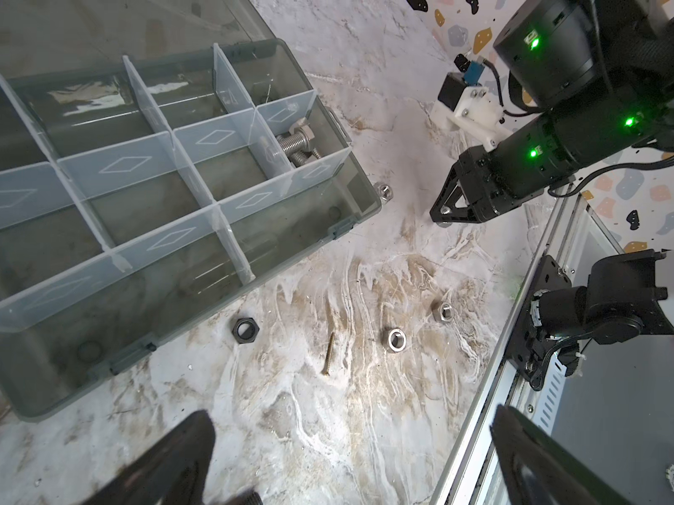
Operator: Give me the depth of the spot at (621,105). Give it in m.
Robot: 0.185 metres
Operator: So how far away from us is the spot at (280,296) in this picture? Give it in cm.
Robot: 28.7 centimetres
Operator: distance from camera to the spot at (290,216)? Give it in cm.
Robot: 31.3 centimetres
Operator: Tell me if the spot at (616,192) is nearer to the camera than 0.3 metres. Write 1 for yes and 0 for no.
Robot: 0
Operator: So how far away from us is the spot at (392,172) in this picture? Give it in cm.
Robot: 38.6 centimetres
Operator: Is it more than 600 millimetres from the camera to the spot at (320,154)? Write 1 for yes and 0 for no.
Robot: 0
